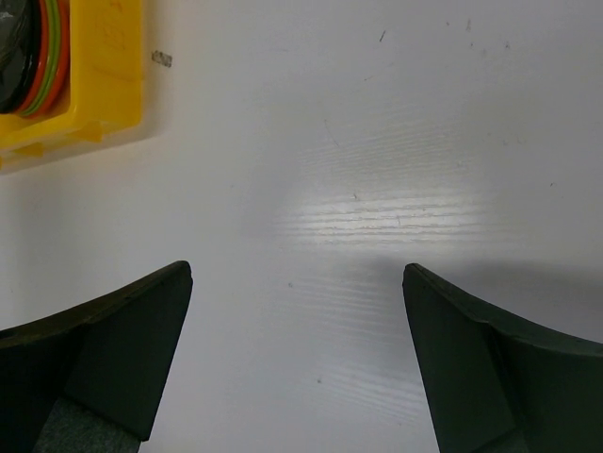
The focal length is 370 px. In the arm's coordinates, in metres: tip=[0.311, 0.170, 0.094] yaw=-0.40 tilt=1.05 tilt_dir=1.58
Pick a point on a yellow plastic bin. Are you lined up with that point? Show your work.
Yellow plastic bin: at (99, 103)
Spot straight below the gripper: (374, 262)
Offset right in the picture ~ -0.211 m
Offset up in the picture ~ 0.122 m
Picture right, in the arm's axes = (cos(yaw), sin(yaw)) = (cos(-0.40), sin(-0.40)) = (0.921, -0.389)
Picture up, in the arm's axes = (-sin(yaw), cos(yaw)) = (0.389, 0.921)
Move = offset right * picture right + offset up * picture up = -0.211 * (0.921, -0.389) + 0.122 * (0.389, 0.921) = (-0.147, 0.194) m
Target = tip + move = (0.311, 0.170) + (-0.147, 0.194) = (0.164, 0.364) m
Length of the move = sqrt((-0.147)**2 + 0.194**2) = 0.243 m
Lined up (within 0.02 m)? 0.243 >= 0.02, so no
